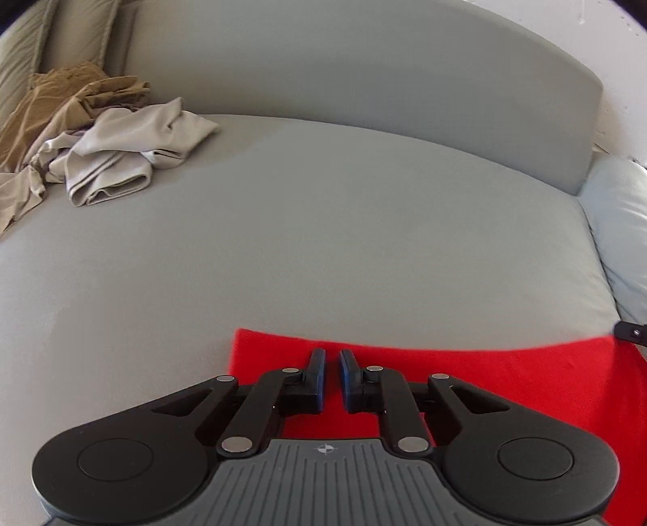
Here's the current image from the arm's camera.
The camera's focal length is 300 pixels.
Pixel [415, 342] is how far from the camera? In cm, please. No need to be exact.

around 18 centimetres

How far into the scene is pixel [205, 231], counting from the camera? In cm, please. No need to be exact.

around 22 centimetres

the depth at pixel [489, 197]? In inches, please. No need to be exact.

around 12 inches

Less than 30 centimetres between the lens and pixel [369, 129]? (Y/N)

N

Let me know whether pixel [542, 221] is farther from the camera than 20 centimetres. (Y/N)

Y

